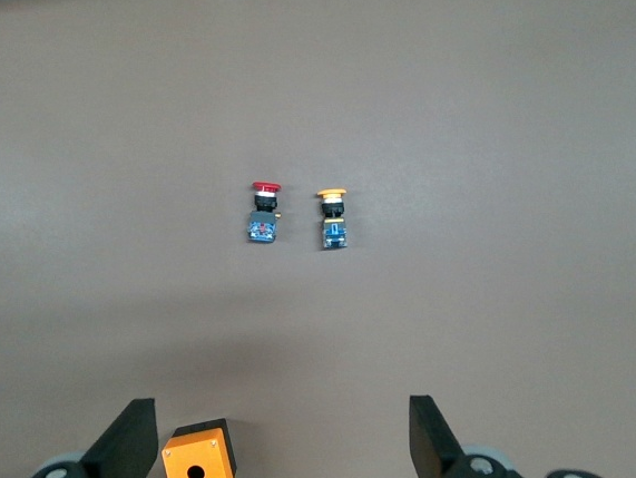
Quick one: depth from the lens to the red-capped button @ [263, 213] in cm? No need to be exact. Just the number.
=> 56
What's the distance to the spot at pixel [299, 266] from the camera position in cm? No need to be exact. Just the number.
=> 59
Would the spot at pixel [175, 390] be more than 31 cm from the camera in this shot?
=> yep
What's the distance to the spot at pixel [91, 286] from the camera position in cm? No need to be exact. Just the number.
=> 58
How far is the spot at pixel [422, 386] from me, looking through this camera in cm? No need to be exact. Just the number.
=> 60
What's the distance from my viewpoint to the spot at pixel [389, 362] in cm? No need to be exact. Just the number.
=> 60
